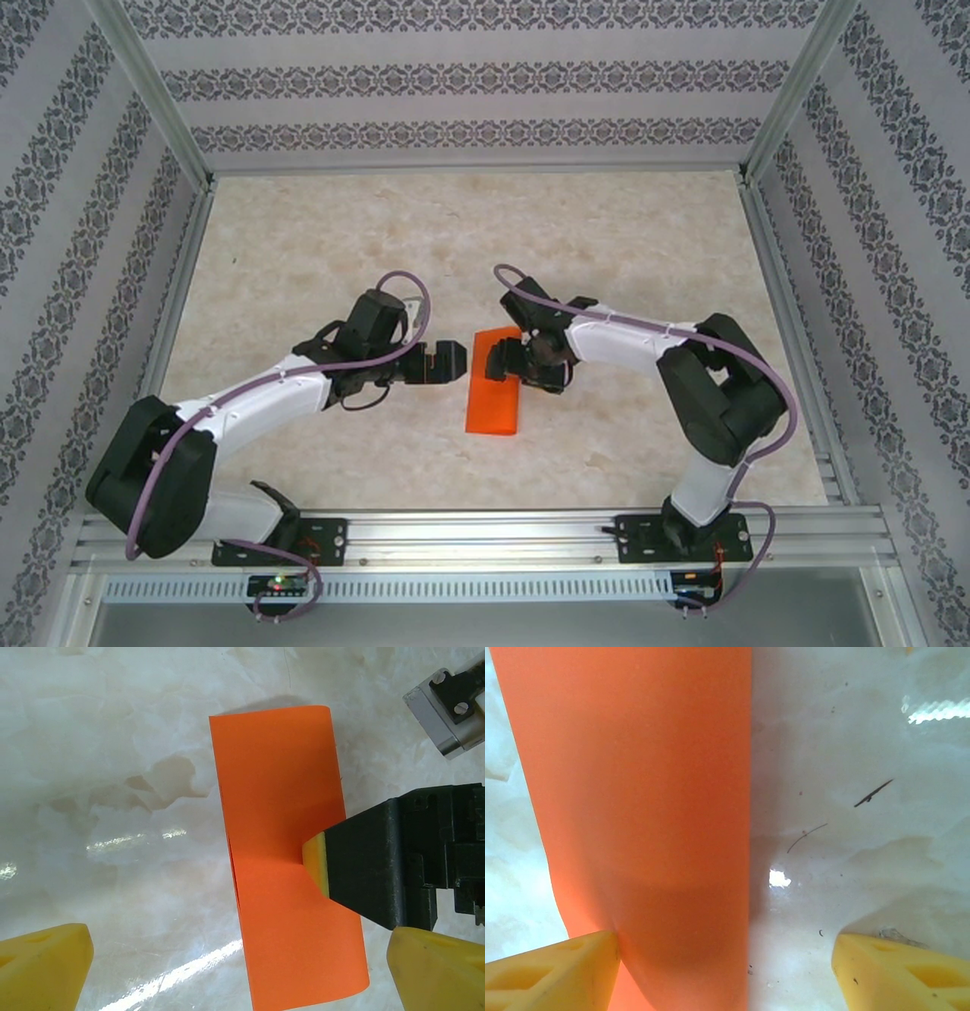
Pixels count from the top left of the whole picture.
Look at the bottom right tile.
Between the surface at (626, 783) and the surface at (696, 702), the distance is 3.0cm.
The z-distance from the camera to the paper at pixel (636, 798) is 8.6cm.
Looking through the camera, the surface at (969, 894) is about 7.5cm away.
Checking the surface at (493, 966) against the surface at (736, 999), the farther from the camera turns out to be the surface at (736, 999).
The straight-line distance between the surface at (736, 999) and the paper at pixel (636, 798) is 7.8cm.
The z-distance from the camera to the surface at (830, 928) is 9.0cm.
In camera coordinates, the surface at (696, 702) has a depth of 7.2cm.
